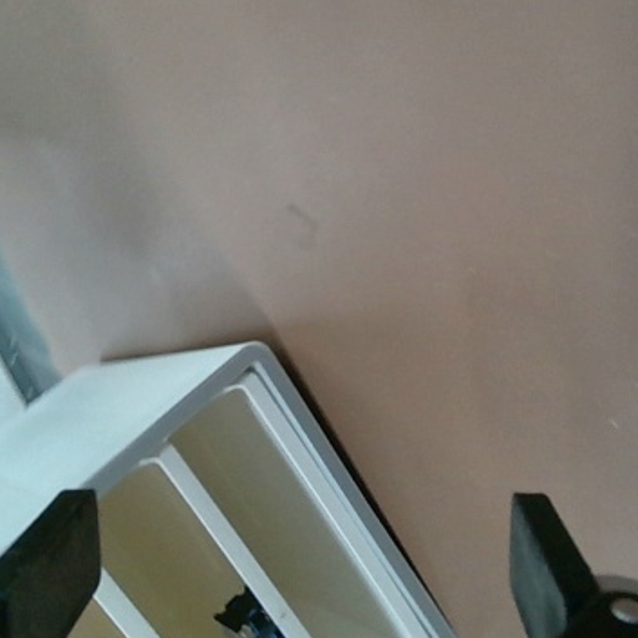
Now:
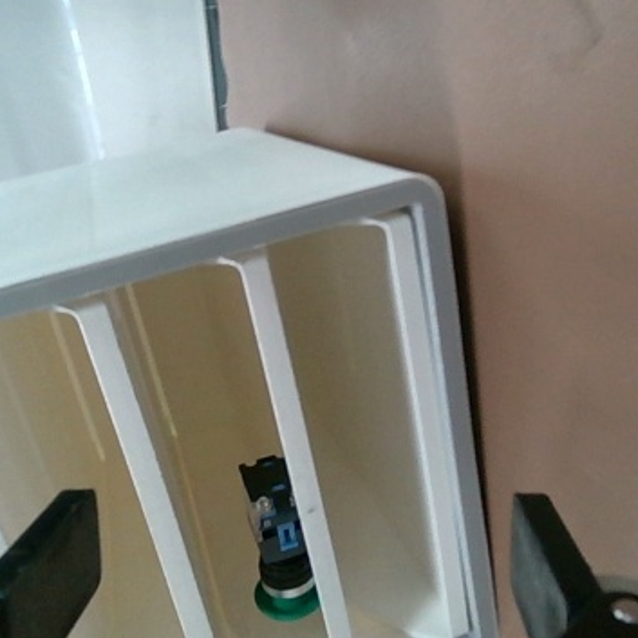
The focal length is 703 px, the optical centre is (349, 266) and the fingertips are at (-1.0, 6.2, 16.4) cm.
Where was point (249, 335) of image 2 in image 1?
[184, 512]
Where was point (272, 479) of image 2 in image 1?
[244, 609]
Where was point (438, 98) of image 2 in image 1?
[235, 287]
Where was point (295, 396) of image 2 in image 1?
[238, 539]
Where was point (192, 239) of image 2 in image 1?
[119, 455]
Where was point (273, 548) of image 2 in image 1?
out of view
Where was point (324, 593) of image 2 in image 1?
out of view
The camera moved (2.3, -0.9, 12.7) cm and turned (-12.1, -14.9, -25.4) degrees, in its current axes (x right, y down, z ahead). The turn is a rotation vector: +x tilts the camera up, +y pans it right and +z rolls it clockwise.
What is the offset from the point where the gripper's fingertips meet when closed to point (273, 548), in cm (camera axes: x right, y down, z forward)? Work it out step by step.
In image 1: out of view, so can't triangulate
Estimated depth ≈ 33.9 cm
Right of the camera = (x - centre x) × depth / focal length = (273 - 349) × 33.9 / 703 = -3.7 cm
Down from the camera = (y - centre y) × depth / focal length = (548 - 266) × 33.9 / 703 = 13.6 cm
Offset = (right, down, depth) - fingertips = (-3.7, 13.6, 33.9) - (-1.0, 6.2, 16.4) = (-2.7, 7.4, 17.5) cm
Would the fingertips close on that exact spot? no
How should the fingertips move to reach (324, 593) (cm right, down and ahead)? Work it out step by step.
In image 1: out of view, so can't triangulate
Estimated depth ≈ 34.5 cm
Right of the camera ≈ -1.2 cm
Down from the camera ≈ 16.2 cm
Offset = (right, down, depth) - fingertips = (-1.2, 16.2, 34.5) - (-1.0, 6.2, 16.4) = (-0.2, 10.0, 18.1) cm
Would the fingertips close on that exact spot? no
